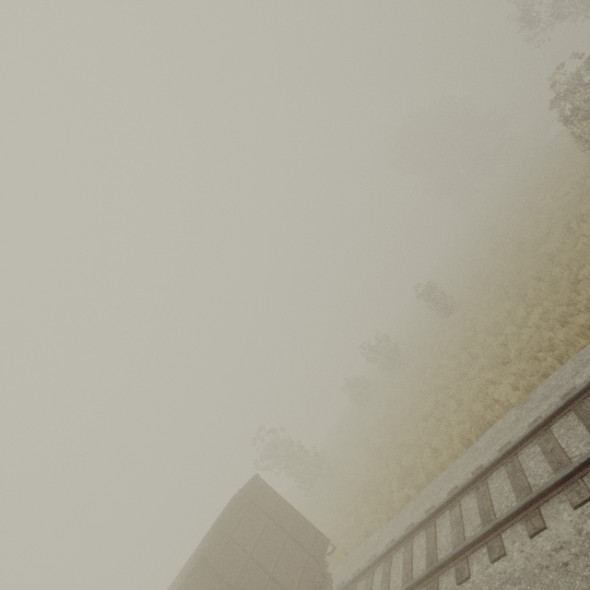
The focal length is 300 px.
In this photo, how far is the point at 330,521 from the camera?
17.2 m

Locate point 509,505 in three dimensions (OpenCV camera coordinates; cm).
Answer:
(477, 469, 657)

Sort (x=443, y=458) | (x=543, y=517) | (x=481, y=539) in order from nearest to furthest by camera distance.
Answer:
1. (x=543, y=517)
2. (x=481, y=539)
3. (x=443, y=458)

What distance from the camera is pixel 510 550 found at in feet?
19.3

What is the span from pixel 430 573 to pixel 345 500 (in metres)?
11.3

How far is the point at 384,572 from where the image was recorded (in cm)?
895

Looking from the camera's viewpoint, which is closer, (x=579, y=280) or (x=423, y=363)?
(x=579, y=280)

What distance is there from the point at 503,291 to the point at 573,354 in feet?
28.7

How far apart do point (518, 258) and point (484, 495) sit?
14.7 m

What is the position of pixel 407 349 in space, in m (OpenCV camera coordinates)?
(10.36, 5.03, 27.06)

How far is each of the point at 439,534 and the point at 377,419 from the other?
1456 cm

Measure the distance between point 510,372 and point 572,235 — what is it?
7080mm

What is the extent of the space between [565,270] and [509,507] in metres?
10.4

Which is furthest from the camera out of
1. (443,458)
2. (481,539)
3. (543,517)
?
(443,458)

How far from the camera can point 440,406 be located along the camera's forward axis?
1427 centimetres

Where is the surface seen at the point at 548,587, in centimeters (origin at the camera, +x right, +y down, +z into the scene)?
(433, 499, 503)

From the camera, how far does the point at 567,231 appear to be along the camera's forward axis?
13.0 meters

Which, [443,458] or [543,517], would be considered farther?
[443,458]

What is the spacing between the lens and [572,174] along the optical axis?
17922 mm

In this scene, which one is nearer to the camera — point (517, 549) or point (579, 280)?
point (517, 549)
